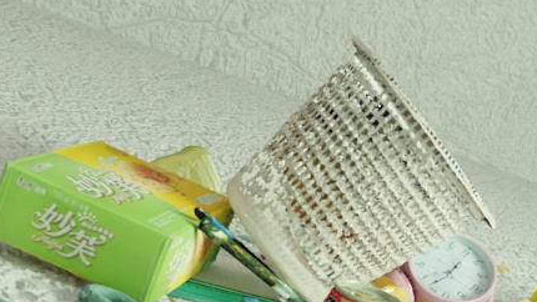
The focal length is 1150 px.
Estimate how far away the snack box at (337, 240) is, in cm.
145.7
